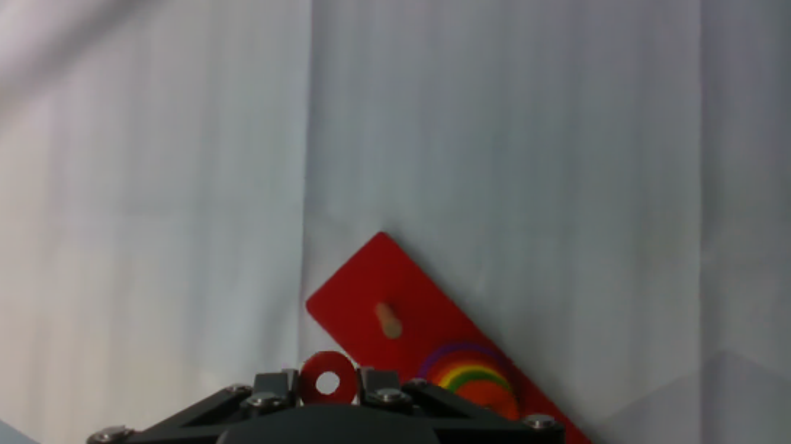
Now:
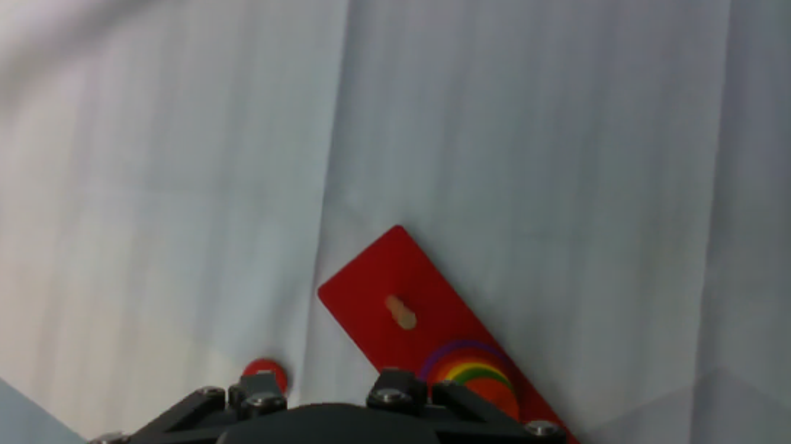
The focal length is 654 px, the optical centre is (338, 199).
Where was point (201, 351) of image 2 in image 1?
[183, 384]
